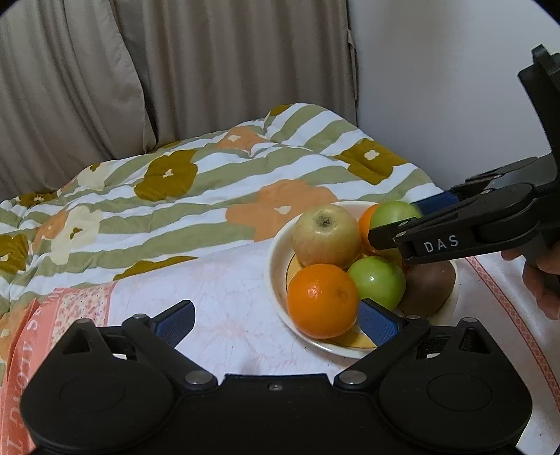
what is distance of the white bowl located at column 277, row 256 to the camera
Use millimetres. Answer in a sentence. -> The white bowl located at column 277, row 256 sits 275 millimetres from the camera.
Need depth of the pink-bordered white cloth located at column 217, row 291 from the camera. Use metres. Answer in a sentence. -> The pink-bordered white cloth located at column 217, row 291 appears at a camera distance of 0.284 metres.
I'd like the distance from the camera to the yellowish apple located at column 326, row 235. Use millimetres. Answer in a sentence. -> The depth of the yellowish apple located at column 326, row 235 is 246 millimetres.
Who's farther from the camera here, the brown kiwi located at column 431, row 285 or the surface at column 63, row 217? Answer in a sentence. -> Between the brown kiwi located at column 431, row 285 and the surface at column 63, row 217, the greater distance from the camera belongs to the surface at column 63, row 217.
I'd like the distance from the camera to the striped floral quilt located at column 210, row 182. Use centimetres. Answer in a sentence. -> Along the camera's viewing axis, the striped floral quilt located at column 210, row 182 is 76.8 centimetres out.
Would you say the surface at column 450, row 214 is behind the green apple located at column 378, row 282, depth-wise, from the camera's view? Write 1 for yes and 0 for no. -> 0
